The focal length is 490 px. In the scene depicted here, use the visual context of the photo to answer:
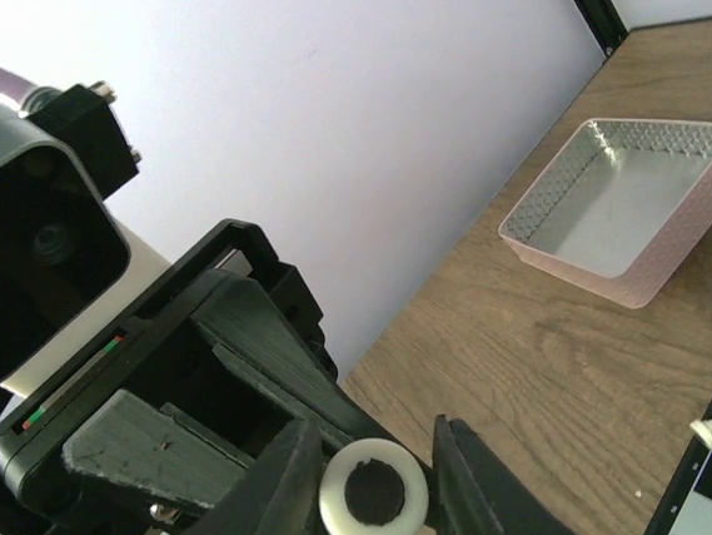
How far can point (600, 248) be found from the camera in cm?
49.3

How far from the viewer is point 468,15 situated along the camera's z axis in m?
0.65

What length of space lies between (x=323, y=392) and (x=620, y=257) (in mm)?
445

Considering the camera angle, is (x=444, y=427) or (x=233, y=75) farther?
(x=233, y=75)

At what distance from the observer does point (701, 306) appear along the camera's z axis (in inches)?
15.24

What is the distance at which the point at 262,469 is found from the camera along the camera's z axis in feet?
0.23

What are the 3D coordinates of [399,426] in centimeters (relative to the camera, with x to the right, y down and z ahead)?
(5.0, 18.1, 55.3)

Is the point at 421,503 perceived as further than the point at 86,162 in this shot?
No

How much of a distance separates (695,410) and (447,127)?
18.72 inches

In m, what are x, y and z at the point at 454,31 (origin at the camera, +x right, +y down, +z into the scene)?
(0.134, -0.318, 0.654)

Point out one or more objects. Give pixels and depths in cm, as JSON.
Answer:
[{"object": "pink-sided tray", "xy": [627, 214], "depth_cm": 49.1}]

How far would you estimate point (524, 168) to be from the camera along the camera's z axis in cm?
66.2

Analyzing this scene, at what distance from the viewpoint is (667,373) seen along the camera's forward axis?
1.233 ft

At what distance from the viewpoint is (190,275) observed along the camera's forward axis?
151mm

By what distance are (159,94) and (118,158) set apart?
1.641 ft

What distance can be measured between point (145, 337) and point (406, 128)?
23.44 inches

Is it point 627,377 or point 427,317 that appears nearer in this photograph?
point 627,377

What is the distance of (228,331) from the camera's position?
0.12 metres
